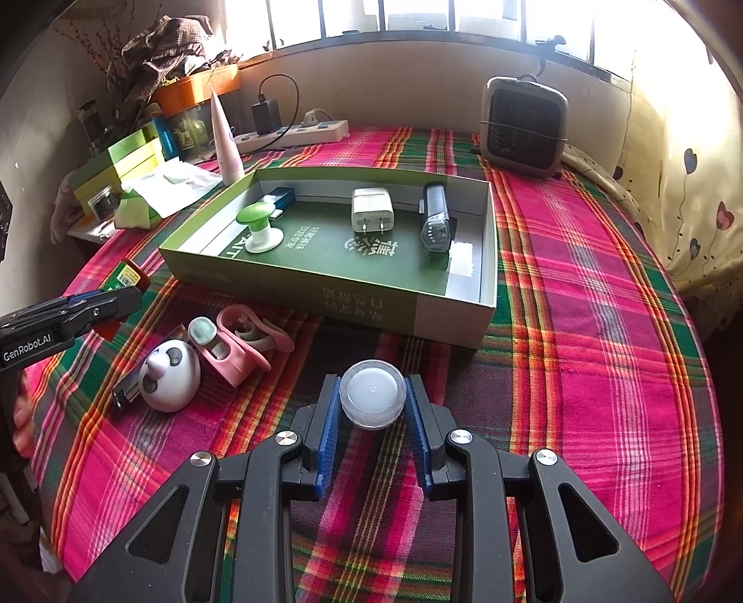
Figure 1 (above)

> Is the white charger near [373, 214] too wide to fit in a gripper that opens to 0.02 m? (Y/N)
Y.
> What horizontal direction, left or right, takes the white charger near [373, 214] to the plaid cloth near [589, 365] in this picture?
Right.
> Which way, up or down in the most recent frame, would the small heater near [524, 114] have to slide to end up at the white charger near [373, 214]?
Down.
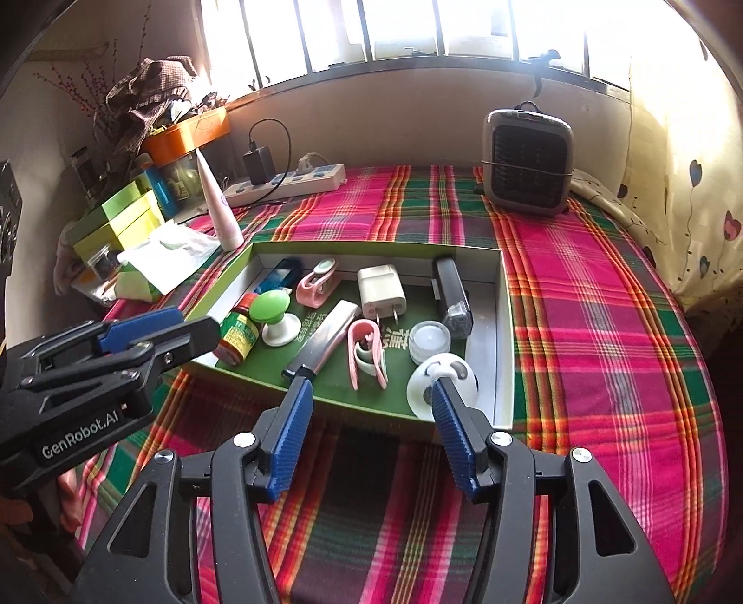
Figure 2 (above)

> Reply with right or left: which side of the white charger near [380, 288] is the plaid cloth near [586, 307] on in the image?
Right.
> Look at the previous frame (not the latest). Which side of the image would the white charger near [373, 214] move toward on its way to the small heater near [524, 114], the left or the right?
Right.
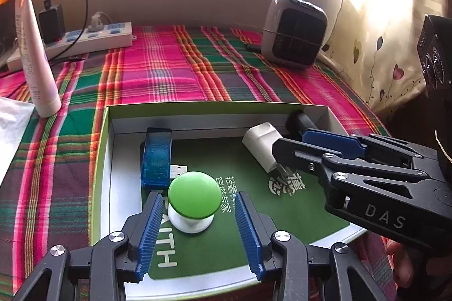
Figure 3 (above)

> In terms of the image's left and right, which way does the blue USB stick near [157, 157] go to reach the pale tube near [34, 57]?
Left.
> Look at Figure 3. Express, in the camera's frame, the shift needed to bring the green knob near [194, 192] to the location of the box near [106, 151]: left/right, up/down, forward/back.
0.069 m left; 0.024 m up; 0.026 m forward.
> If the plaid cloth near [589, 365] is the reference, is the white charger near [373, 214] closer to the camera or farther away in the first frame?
Farther.
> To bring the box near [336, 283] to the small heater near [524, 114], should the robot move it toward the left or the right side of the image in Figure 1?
Right.
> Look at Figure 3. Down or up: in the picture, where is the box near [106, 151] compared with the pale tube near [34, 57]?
Down.
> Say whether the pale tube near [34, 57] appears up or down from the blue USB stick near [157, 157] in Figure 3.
Up.
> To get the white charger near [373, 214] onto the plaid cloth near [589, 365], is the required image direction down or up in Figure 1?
Down.
